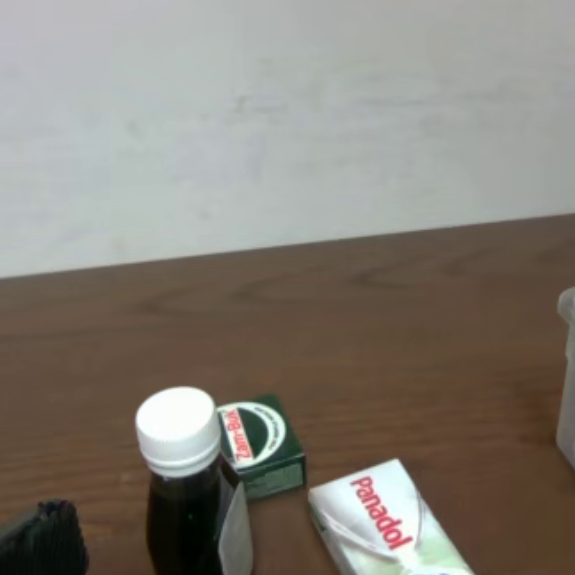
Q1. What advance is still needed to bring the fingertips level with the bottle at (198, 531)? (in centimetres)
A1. 9.1 cm more.

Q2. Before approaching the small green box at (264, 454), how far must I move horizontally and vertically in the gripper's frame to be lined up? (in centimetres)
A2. Shift 4.2 cm to the left and 13.0 cm down.

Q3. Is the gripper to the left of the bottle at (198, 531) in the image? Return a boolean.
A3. False

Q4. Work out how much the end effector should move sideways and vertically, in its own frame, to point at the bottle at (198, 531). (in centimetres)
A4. The sideways and vertical offset from the gripper's axis to the bottle at (198, 531) is 5.4 cm to the left and 9.6 cm down.

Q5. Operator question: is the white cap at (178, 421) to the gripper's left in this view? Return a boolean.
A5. True

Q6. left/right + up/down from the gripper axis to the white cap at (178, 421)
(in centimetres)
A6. The alignment correction needed for the white cap at (178, 421) in gripper coordinates is 5.8 cm to the left and 5.1 cm down.

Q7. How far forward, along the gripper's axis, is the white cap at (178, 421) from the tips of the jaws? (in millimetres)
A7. 99 mm in the pointing direction.

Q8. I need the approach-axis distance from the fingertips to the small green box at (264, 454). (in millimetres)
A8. 179 mm from the fingertips.

